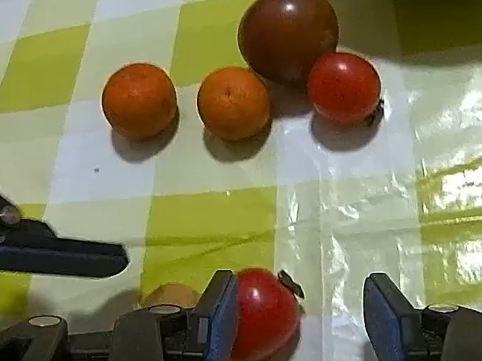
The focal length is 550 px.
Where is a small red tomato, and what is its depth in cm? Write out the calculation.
Position in the image: (342, 81)
Endpoints: (310, 71), (377, 104)
Span in pixels = √((377 - 310)² + (104 - 71)²) = 75 px
Physical span ≈ 3.0 cm
Depth = focal length · physical span / span in pixels = 550 · 3.0 / 75 = 22.0 cm
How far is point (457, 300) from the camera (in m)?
0.183
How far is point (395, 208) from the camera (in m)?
0.206
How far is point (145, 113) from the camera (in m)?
0.231
